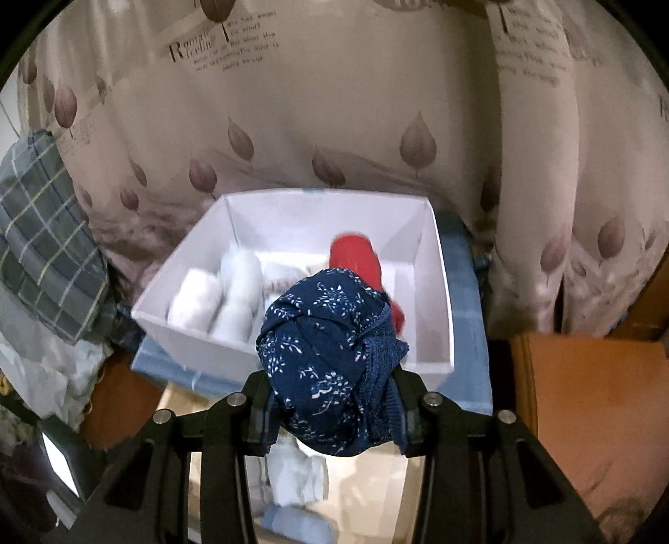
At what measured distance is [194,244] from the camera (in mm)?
296

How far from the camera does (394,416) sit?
2.99 inches

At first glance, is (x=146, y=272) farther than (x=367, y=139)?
Yes

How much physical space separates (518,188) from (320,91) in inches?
10.92

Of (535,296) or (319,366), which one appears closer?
(319,366)

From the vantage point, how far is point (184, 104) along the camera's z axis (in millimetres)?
314

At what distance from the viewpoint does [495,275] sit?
1.145 ft

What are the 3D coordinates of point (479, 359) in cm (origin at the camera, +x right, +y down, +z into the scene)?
(17.8, 9.1, 26.8)

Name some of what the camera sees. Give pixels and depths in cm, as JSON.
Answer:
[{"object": "open white box", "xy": [435, 293], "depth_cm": 23.7}, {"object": "rolled navy floral underwear", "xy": [330, 360], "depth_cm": 8.0}, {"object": "red roll", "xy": [356, 260], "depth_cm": 22.8}, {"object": "leaf-print curtain", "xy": [335, 105], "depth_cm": 28.7}]

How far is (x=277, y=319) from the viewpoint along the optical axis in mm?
90

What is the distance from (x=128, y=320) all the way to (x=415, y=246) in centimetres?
95.4

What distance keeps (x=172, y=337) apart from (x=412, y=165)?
14.82 inches

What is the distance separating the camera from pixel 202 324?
0.26 meters

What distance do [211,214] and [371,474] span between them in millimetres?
437

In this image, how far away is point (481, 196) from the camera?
35.9 centimetres

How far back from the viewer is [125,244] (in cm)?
61.4

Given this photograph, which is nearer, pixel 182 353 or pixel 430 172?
pixel 182 353

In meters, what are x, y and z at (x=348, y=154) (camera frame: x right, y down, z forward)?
(0.024, -0.195, 0.356)
